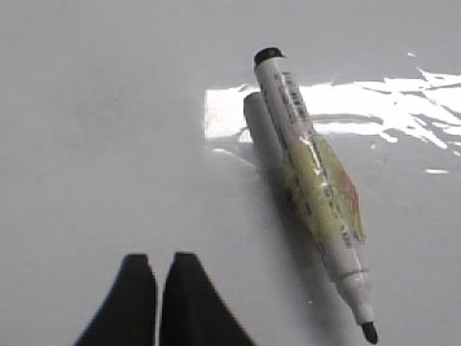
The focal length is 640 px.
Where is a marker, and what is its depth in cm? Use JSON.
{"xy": [319, 185], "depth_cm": 26.2}
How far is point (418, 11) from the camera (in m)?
0.336
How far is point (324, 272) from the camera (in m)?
0.272
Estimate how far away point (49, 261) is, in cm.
27.2
